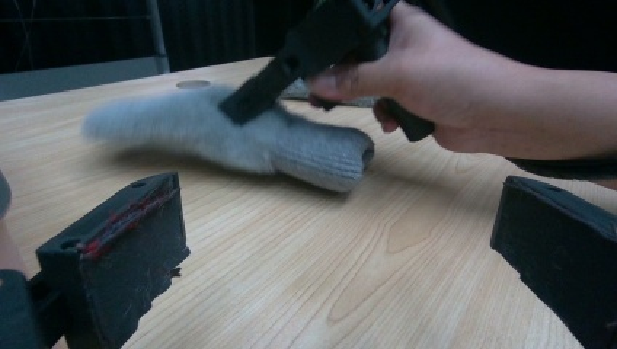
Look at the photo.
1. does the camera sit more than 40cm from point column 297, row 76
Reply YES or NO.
NO
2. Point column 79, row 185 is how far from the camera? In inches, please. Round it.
9in
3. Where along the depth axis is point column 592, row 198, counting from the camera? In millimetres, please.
247mm
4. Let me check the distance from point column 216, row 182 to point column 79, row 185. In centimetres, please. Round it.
10cm
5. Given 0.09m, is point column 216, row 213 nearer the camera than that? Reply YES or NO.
NO
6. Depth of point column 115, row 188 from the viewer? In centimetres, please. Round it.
23cm
